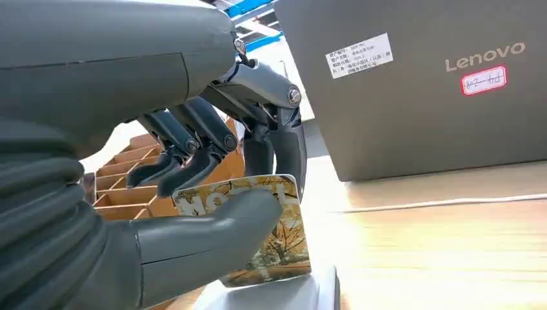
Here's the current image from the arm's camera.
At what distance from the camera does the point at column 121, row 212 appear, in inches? 9.3 inches
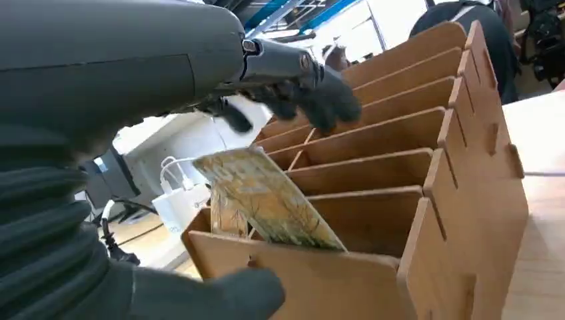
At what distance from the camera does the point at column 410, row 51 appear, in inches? 7.9 inches
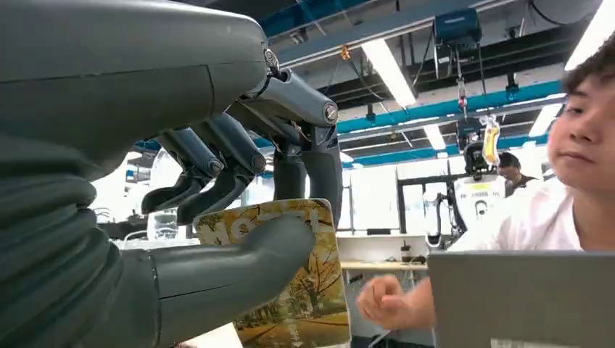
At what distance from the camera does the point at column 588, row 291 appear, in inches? 8.1 inches
